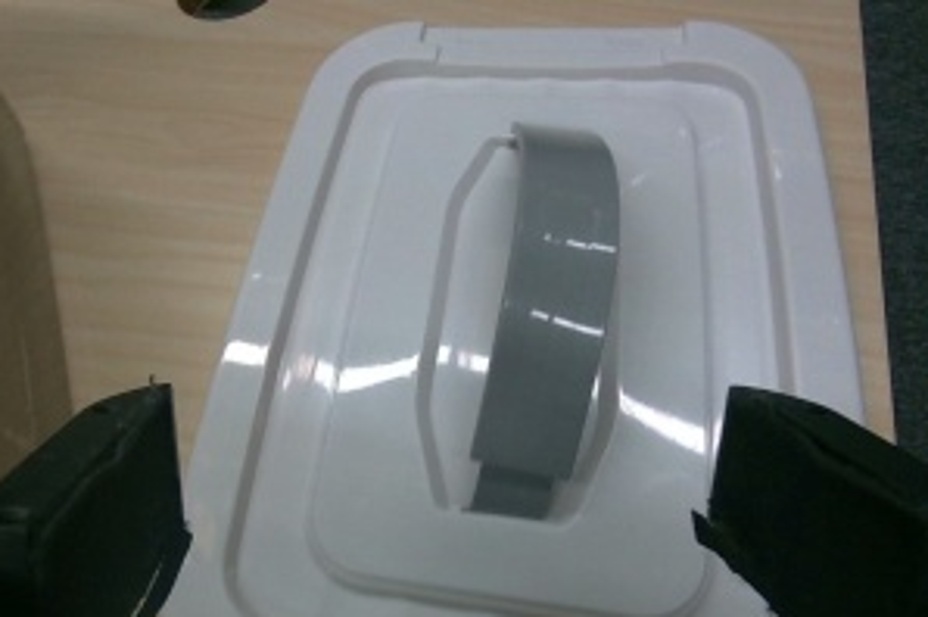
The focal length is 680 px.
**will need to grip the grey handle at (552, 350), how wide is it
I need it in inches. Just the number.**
1.0

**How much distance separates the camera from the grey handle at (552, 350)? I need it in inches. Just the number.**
6.1

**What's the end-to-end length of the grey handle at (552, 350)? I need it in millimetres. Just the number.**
103

